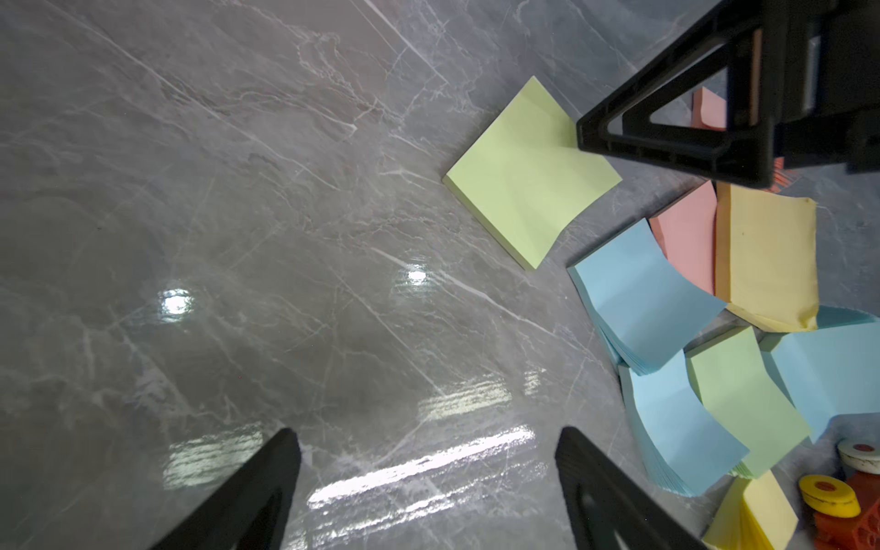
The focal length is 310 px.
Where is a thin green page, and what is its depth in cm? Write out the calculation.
Position in the image: (524, 178)
Edges: (485, 130), (575, 216)
Size in pixels = sqrt((575 - 485)^2 + (216 - 130)^2) = 124 px
Actual size: about 7.7 cm
Distance = focal length * actual size / size in pixels = 310 * 7.7 / 124 = 19.2 cm
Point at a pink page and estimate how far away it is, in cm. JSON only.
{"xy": [683, 226], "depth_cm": 23.3}
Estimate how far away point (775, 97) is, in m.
0.10
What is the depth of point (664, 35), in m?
0.27
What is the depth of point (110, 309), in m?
0.13
